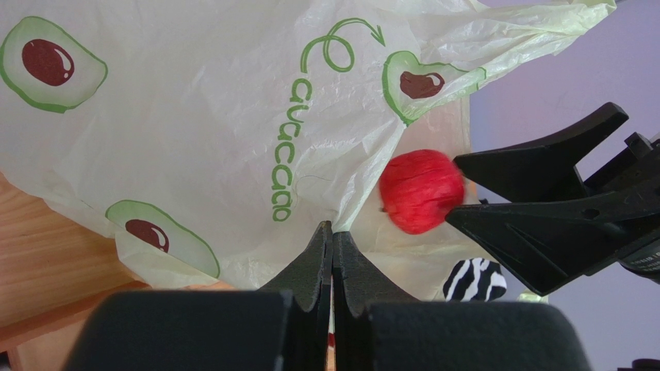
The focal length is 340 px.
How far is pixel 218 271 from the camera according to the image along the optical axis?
0.532 feet

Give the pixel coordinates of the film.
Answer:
(343,212)

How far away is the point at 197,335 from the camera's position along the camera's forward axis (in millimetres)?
32

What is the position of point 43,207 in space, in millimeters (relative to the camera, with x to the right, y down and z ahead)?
(-239, 15, 272)

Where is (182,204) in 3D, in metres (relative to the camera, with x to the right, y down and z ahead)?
(-0.072, 0.008, 0.157)

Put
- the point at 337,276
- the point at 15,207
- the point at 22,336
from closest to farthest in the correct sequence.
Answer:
1. the point at 337,276
2. the point at 22,336
3. the point at 15,207

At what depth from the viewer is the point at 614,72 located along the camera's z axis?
0.72m

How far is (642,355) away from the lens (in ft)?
2.33

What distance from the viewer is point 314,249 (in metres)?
0.11

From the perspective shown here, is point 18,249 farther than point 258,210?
Yes

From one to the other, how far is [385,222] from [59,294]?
27.6 centimetres

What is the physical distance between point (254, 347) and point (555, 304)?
3.247 ft

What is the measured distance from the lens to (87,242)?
291mm

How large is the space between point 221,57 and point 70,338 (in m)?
0.28

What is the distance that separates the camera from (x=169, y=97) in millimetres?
151

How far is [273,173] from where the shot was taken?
150mm

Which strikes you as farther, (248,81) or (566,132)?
(566,132)

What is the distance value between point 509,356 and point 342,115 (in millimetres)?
129
